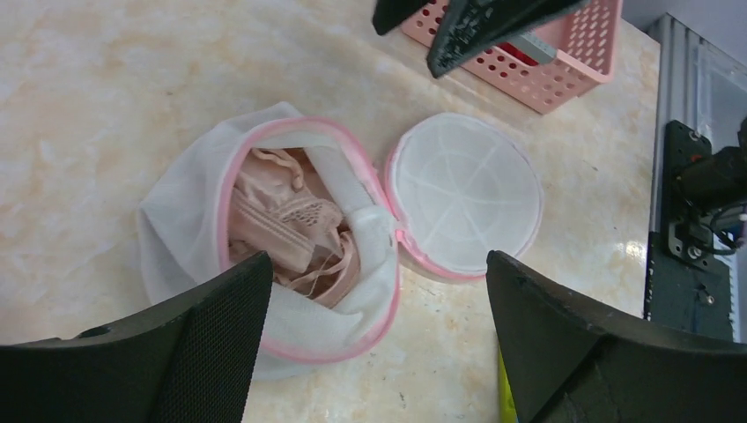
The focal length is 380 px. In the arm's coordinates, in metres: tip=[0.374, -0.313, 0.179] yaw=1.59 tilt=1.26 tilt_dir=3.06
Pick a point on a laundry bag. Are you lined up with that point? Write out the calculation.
Laundry bag: at (432, 213)
Going straight down, the gripper lands at: (335, 297)
Gap right in the picture ~ 0.096 m
Gap up in the picture ~ 0.089 m
Picture right, in the arm's axes = (cos(yaw), sin(yaw)) = (cos(1.59), sin(1.59)) = (-0.019, 1.000)
Picture up, in the arm's axes = (-sin(yaw), cos(yaw)) = (-1.000, -0.019)
Move = gap right * picture right + gap up * picture up = 0.096 * (-0.019, 1.000) + 0.089 * (-1.000, -0.019) = (-0.091, 0.094) m
New position = tip + move = (0.374, -0.313) + (-0.091, 0.094) = (0.283, -0.219) m
Length of the move = sqrt((-0.091)**2 + 0.094**2) = 0.131 m
Lined up (within 0.02 m)? 0.131 >= 0.02, so no
